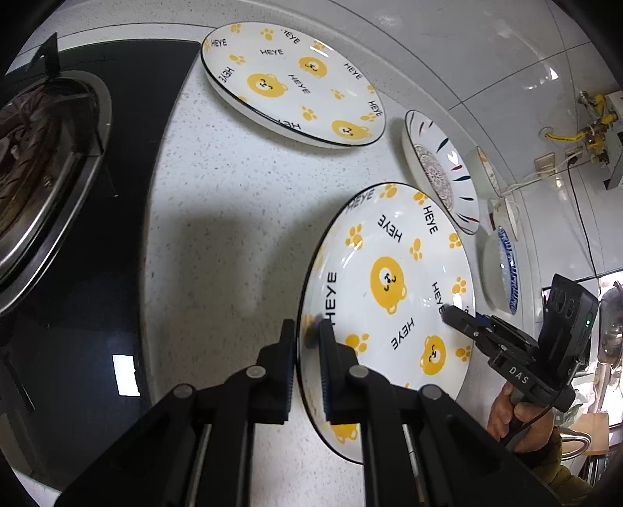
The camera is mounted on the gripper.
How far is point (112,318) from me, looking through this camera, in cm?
Close to 9.0 cm.

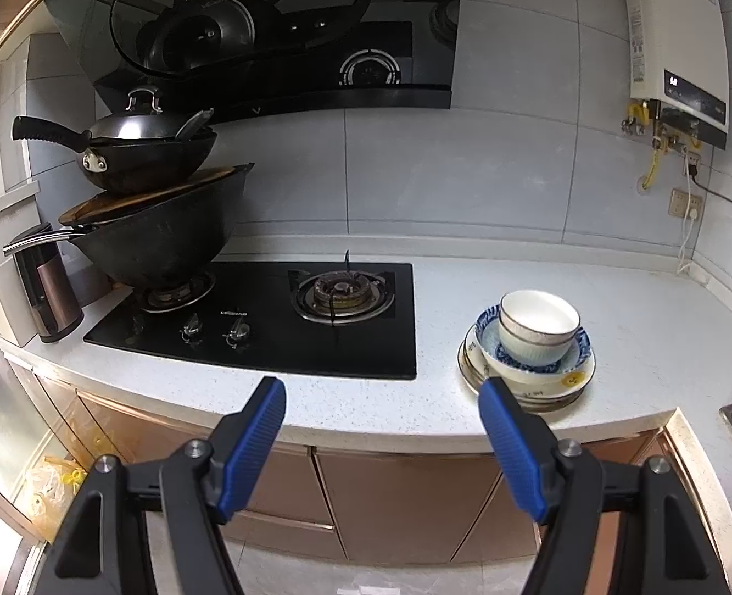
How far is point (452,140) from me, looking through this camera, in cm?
Close to 71.8 cm.

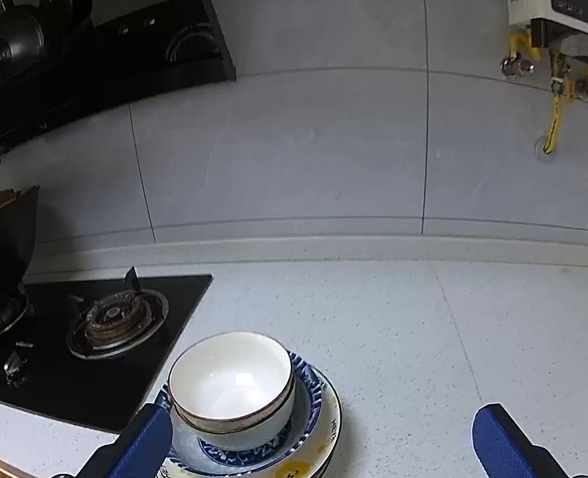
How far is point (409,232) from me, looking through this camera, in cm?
Close to 70.8 cm.

